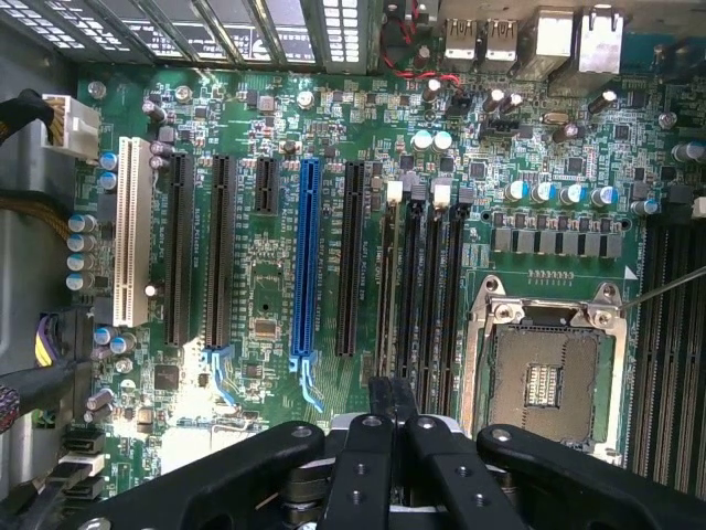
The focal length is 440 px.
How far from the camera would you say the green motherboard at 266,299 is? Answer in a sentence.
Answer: The green motherboard at 266,299 appears at a camera distance of 8.2in.
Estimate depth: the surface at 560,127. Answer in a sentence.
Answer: In this image, the depth of the surface at 560,127 is roughly 7.8in.
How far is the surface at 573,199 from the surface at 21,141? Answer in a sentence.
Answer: The 3D distance between the surface at 573,199 and the surface at 21,141 comes to 9.6in.
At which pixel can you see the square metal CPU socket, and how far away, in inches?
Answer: 543,370, 8.1in
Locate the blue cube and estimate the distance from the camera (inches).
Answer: I can't see the blue cube here.
